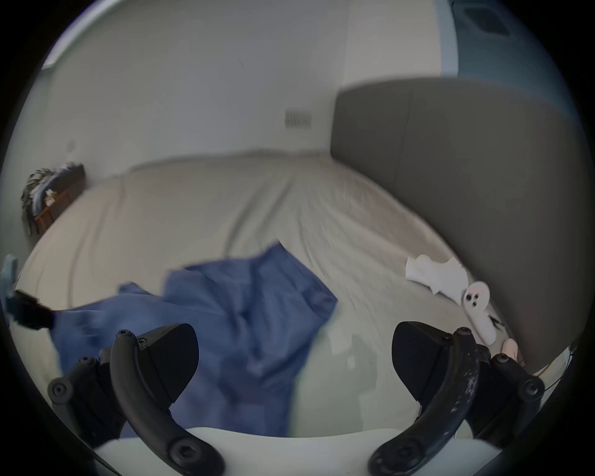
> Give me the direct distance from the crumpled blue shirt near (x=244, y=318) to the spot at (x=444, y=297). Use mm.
about 355 millimetres
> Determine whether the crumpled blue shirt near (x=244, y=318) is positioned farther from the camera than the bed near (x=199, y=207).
no
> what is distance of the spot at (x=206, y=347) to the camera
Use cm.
about 17.5 centimetres
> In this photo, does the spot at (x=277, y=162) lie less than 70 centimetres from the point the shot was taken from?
no
